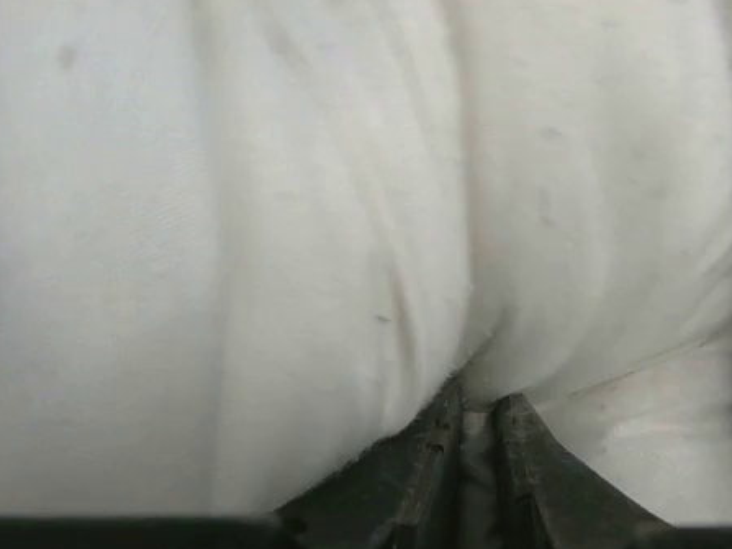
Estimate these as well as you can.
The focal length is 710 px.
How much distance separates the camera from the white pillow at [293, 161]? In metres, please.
Roughly 0.113m.
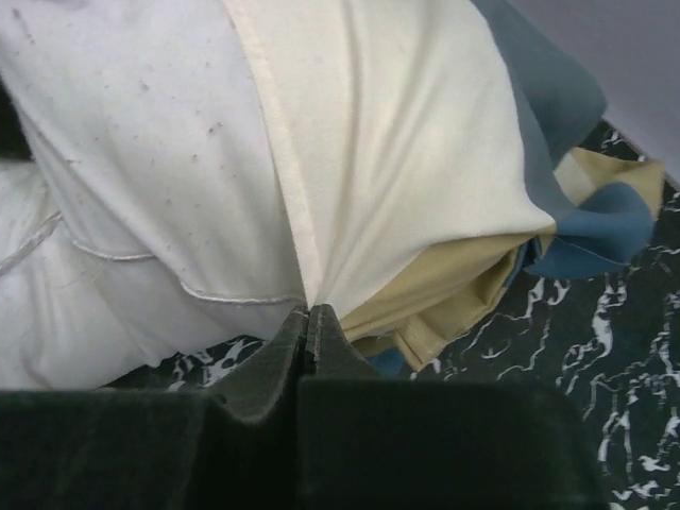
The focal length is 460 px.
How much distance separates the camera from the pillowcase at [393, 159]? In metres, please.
Roughly 0.150m.
